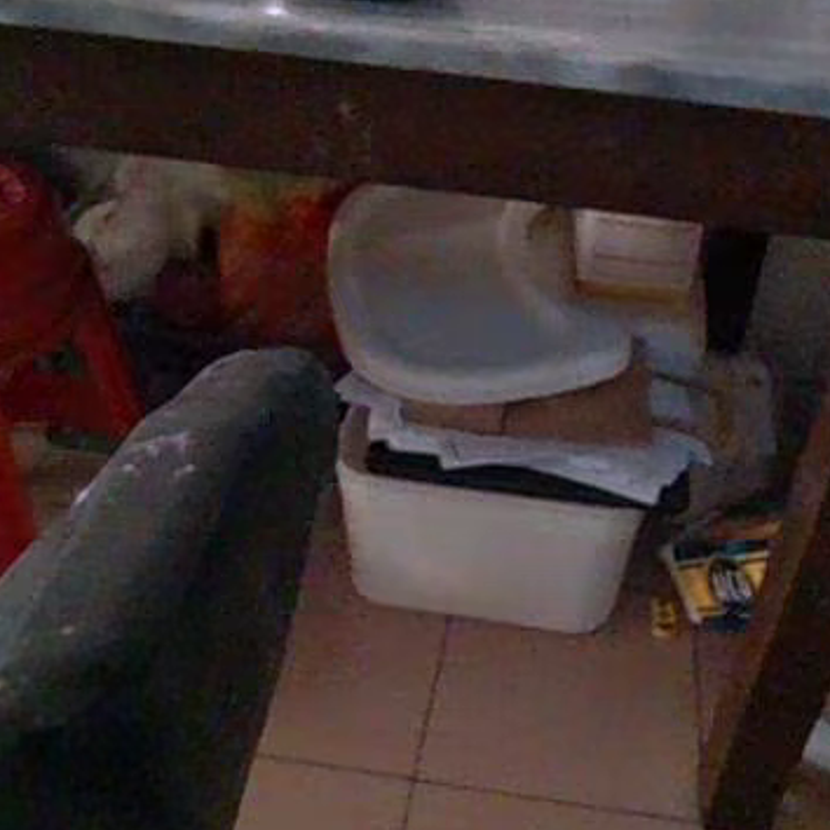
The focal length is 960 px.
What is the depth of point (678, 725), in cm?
94.8
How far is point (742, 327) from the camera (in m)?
1.123
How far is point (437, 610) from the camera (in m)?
1.035
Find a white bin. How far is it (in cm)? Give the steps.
Pixel: (524, 561)
Edges: (342, 497), (614, 593)
Span in pixels = √((614 - 342)² + (593 - 497)²) = 288 px
True span ≈ 29.4 cm
Depth = focal length × true span / span in pixels = 960 × 29.4 / 288 = 98.0 cm
